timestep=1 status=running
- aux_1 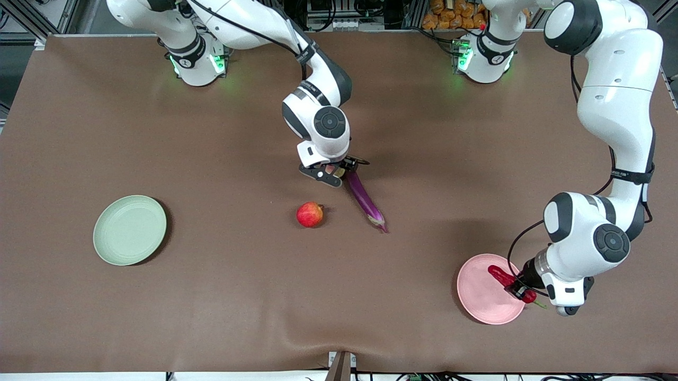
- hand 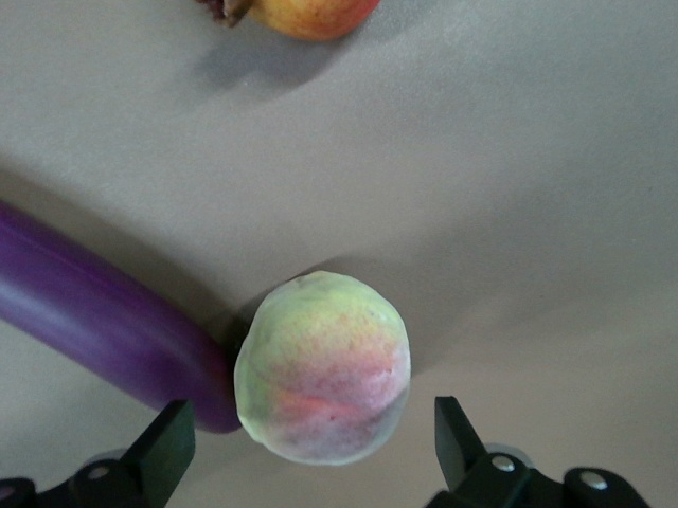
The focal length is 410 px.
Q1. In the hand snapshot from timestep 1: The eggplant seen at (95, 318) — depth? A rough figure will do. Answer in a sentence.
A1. Seen from the camera, the eggplant seen at (95, 318) lies at a depth of 16 centimetres.

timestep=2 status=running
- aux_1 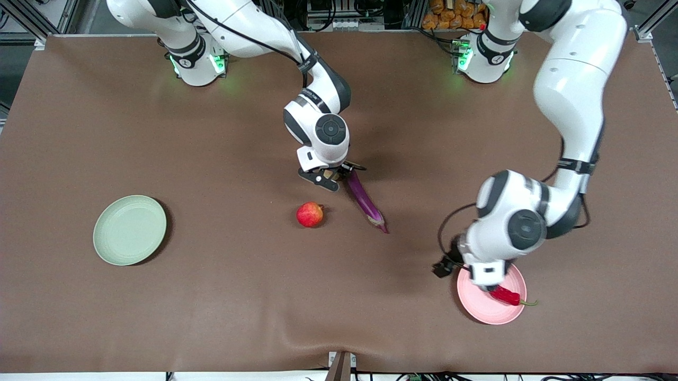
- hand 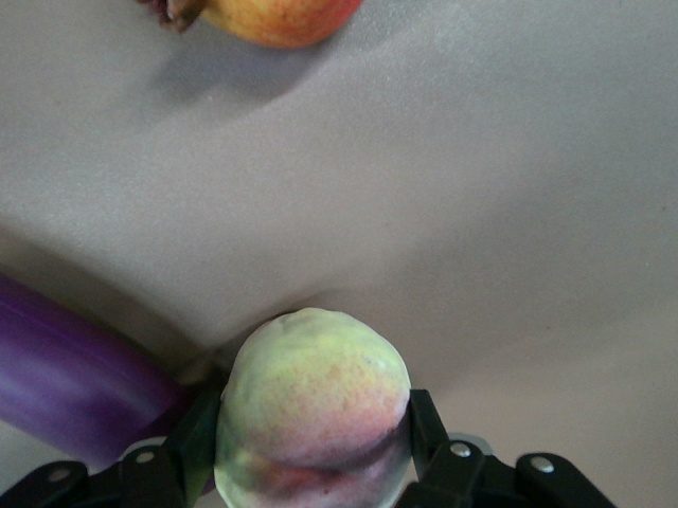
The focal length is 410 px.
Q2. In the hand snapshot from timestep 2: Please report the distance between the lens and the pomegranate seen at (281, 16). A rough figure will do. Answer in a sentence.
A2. From the look of it, the pomegranate seen at (281, 16) is 10 centimetres from the camera.

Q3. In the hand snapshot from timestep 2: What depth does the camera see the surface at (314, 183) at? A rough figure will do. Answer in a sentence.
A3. The surface at (314, 183) appears at a camera distance of 16 centimetres.

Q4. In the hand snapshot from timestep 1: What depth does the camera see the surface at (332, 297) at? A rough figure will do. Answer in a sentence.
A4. Measured from the camera, the surface at (332, 297) is 16 centimetres away.

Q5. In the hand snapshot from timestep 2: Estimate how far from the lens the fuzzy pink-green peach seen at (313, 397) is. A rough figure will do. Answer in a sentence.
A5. From the look of it, the fuzzy pink-green peach seen at (313, 397) is 13 centimetres from the camera.

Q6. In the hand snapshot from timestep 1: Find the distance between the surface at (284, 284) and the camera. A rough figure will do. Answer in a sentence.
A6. The camera sees the surface at (284, 284) at a depth of 19 centimetres.

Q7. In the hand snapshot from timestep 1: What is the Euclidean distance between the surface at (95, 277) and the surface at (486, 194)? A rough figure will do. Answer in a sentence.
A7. The distance from the surface at (95, 277) to the surface at (486, 194) is 17 centimetres.

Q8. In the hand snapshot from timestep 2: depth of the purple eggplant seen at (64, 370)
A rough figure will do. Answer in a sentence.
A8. The purple eggplant seen at (64, 370) appears at a camera distance of 14 centimetres.

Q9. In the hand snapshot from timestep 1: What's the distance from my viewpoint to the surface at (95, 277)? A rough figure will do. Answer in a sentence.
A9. The distance from the camera to the surface at (95, 277) is 16 centimetres.

